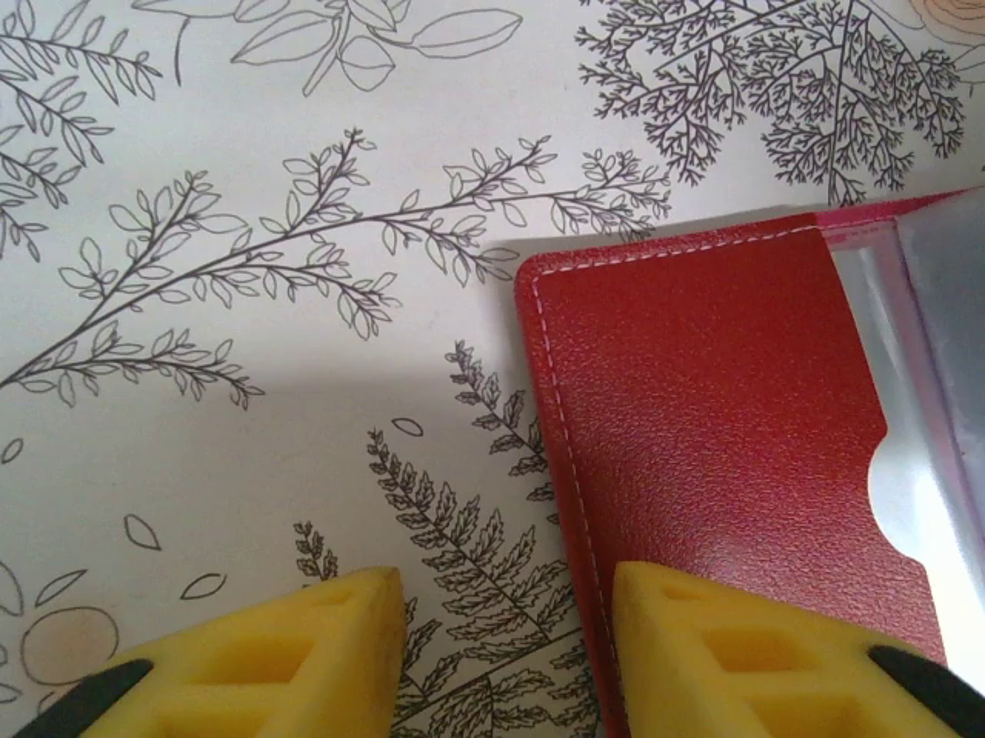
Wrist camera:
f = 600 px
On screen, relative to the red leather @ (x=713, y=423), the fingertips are lower.
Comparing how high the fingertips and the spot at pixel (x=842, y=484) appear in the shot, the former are lower.
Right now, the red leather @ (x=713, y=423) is 4.3 centimetres from the gripper tips.
